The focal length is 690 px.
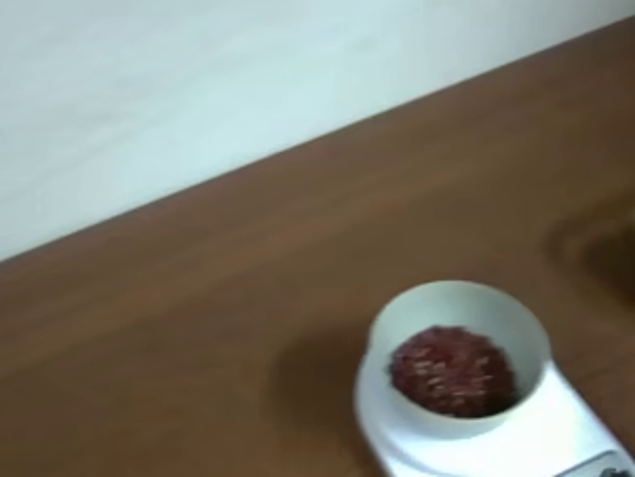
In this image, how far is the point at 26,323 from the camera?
0.63 m

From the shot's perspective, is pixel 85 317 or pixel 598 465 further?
pixel 85 317

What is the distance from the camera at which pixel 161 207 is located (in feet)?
2.42

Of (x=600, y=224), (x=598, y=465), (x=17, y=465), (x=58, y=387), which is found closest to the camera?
(x=598, y=465)

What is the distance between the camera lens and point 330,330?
1.994 feet

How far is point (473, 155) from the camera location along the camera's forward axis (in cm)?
76.8

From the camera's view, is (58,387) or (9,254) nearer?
(58,387)

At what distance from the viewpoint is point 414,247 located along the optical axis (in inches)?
26.52

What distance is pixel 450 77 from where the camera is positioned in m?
0.85

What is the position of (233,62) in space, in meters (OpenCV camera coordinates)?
(-0.086, -0.177, 0.694)

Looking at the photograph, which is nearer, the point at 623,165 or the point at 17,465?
the point at 17,465

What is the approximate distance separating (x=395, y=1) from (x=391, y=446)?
0.48 meters

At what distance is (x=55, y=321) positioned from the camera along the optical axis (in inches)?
24.89

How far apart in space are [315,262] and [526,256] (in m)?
0.20

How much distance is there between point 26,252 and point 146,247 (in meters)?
0.13

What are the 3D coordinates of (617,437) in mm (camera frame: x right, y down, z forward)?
(222, 149, 520)

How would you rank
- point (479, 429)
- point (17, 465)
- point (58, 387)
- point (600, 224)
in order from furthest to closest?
point (600, 224), point (58, 387), point (17, 465), point (479, 429)

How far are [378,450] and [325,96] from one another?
1.374 ft

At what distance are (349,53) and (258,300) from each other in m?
0.30

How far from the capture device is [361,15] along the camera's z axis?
2.411 feet

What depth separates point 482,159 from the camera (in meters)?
0.76

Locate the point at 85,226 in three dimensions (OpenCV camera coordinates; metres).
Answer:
(-0.250, -0.012, 0.723)

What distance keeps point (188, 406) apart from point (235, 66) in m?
0.34
